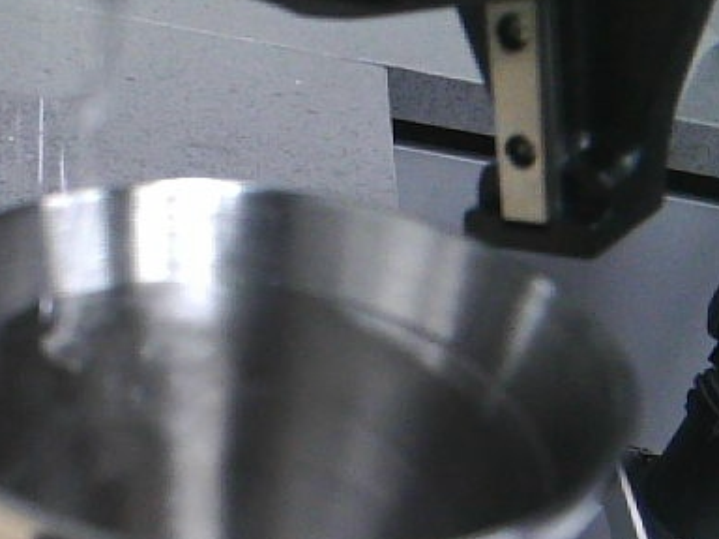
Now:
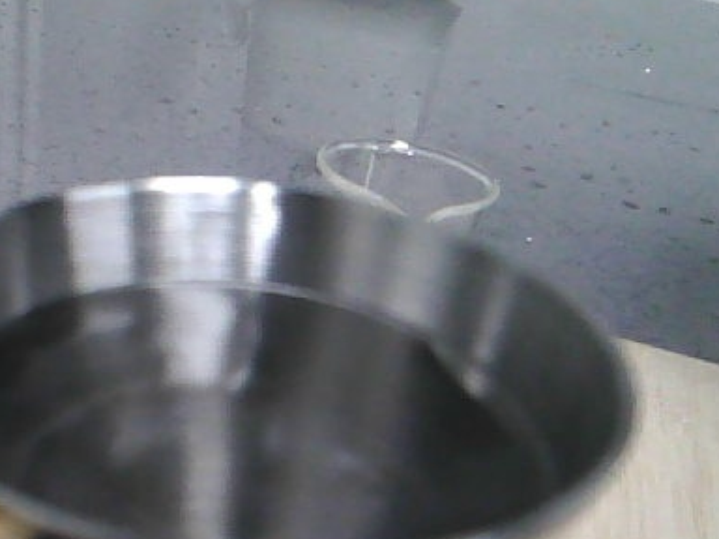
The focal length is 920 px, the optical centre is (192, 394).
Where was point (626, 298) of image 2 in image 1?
hidden
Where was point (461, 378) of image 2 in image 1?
moved
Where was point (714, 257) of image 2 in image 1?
hidden
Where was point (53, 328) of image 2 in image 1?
moved
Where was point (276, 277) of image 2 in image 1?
moved
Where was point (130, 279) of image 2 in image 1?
moved
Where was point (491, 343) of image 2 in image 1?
moved
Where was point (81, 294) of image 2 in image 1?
moved
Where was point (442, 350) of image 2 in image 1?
moved
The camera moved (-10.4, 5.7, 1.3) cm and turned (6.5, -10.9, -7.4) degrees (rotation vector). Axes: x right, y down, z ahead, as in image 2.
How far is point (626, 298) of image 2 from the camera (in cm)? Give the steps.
Same point in image 1: hidden, so can't triangulate
Depth ≈ 39.6 cm
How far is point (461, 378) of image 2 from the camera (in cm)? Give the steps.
Same point in image 1: it moved, so can't triangulate
Depth ≈ 10.4 cm
